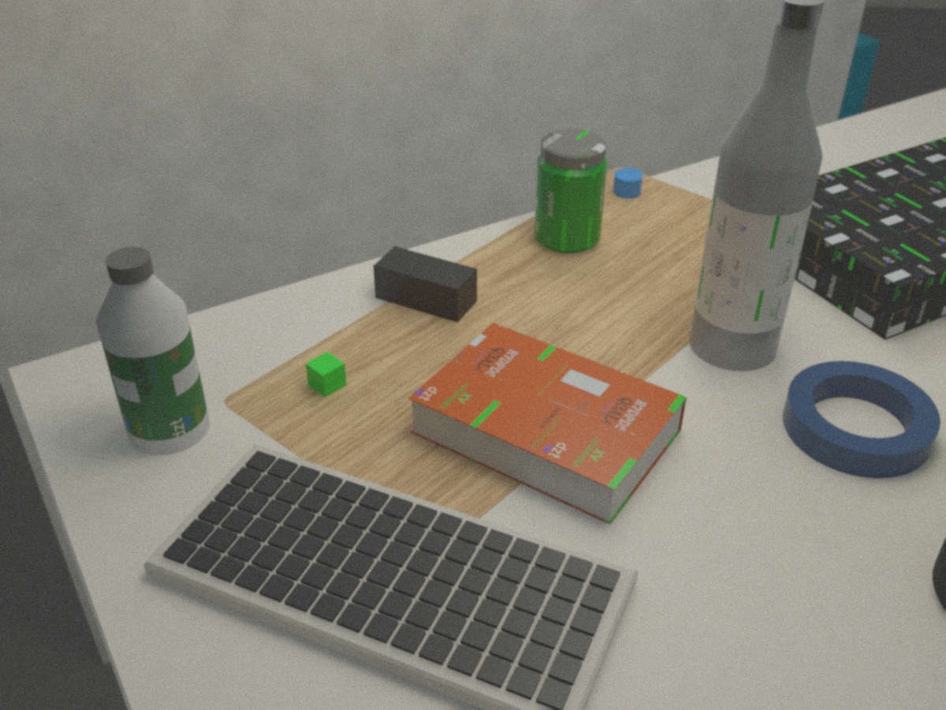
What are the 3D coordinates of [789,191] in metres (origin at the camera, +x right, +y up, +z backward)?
(0.236, 0.122, -0.743)

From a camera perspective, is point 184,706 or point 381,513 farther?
point 381,513

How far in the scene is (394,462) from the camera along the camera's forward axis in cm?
75.5

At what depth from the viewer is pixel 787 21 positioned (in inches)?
27.26

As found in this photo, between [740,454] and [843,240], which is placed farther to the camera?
[843,240]

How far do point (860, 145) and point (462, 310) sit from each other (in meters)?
0.598

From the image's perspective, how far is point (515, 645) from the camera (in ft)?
1.981

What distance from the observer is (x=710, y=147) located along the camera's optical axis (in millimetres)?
1630

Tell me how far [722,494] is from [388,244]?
77.1 centimetres

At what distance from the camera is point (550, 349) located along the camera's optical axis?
811 mm

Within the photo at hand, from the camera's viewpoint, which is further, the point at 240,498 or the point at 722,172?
the point at 722,172

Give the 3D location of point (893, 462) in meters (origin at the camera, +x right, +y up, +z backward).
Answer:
(0.311, -0.079, -0.734)

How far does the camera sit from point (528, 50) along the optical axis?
1341mm

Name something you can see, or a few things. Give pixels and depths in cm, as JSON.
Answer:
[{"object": "bottle", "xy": [761, 205], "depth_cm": 75.1}, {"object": "jar", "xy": [570, 190], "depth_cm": 94.8}]

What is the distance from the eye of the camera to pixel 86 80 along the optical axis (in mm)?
1064

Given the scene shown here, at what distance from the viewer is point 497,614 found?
62.3 cm

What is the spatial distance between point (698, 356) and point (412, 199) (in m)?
0.621

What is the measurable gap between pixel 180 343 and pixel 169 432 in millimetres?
75
